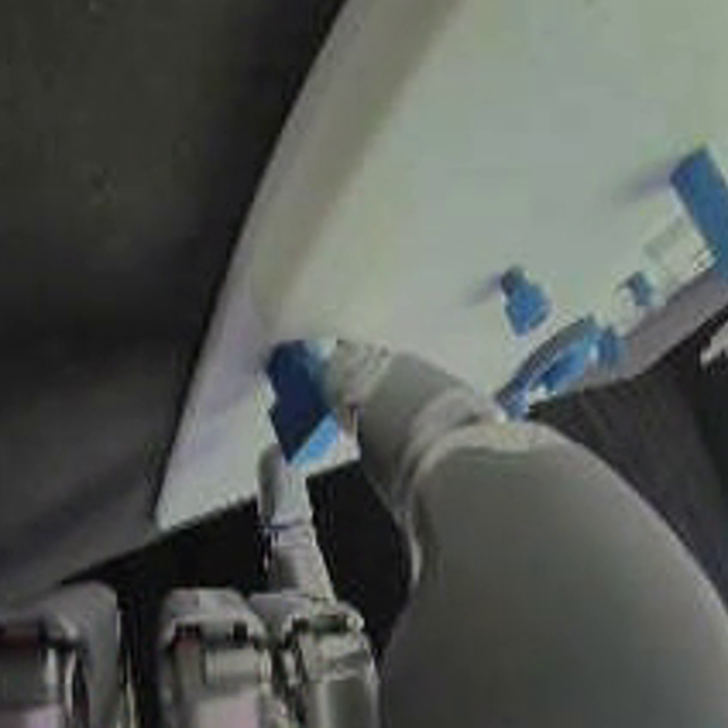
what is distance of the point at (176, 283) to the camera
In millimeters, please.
104 millimeters
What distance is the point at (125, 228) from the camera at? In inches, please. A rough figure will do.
3 inches
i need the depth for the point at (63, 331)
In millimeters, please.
93 millimeters
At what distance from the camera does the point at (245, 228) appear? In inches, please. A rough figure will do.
4 inches
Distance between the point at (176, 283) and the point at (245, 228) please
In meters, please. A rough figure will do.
0.02 meters
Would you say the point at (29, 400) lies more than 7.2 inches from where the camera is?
nope
